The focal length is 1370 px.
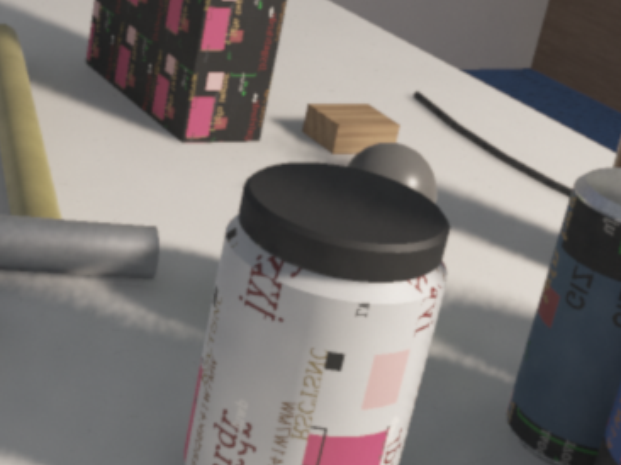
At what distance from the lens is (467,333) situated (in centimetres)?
69.9

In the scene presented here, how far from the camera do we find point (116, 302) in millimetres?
653

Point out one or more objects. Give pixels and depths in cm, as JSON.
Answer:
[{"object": "hammer", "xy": [34, 196], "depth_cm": 68.6}, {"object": "block", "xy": [348, 126], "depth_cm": 90.5}]

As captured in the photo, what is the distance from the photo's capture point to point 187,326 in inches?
25.41

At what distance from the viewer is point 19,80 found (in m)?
0.842

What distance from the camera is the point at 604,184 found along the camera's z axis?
571 mm

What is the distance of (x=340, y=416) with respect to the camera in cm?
48.5
